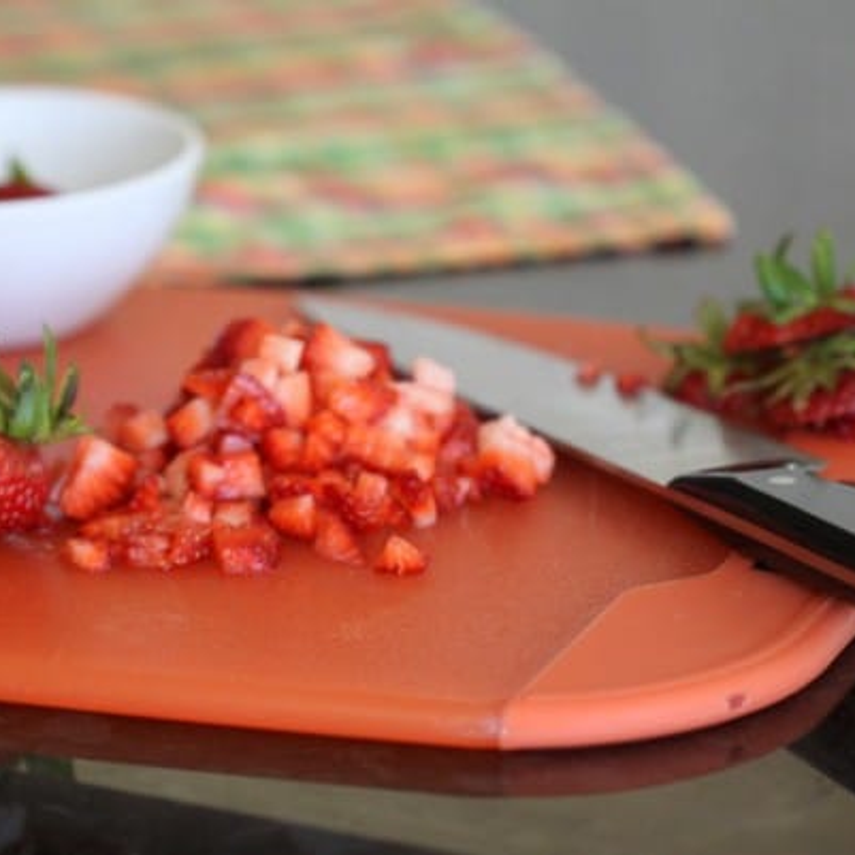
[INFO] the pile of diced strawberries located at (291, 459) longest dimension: 100 mm
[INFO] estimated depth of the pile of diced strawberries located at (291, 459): 635 mm
